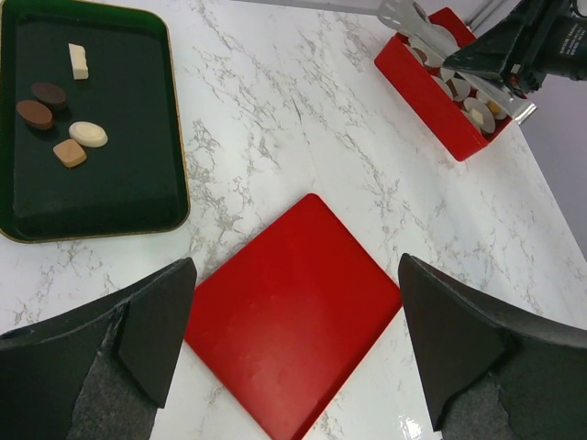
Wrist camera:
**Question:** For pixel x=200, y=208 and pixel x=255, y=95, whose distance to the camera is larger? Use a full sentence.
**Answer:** Depth comparison of pixel x=200, y=208 and pixel x=255, y=95: the farther is pixel x=255, y=95.

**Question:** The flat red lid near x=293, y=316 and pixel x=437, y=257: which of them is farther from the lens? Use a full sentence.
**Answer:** Checking the flat red lid near x=293, y=316 against pixel x=437, y=257, the farther from the camera turns out to be pixel x=437, y=257.

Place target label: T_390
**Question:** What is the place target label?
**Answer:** The place target label is T_390.

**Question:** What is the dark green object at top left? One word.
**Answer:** Tray

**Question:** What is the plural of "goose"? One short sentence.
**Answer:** The plural of "goose" is "geese".

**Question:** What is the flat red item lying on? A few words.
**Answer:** A white marble-patterned surface

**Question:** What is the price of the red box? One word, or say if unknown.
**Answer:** Unknown

